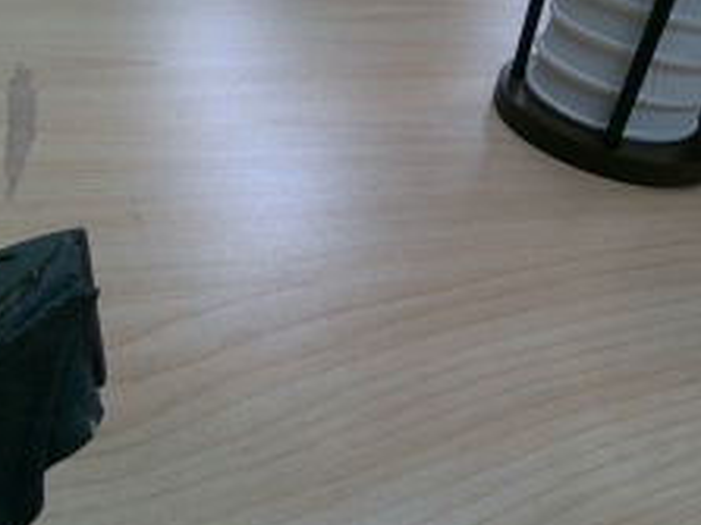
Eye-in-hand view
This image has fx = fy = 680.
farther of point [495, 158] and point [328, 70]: Point [328, 70].
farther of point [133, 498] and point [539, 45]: Point [539, 45].
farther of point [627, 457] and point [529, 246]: Point [529, 246].
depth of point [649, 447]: 6.6 inches.
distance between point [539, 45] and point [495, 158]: 2.5 inches.
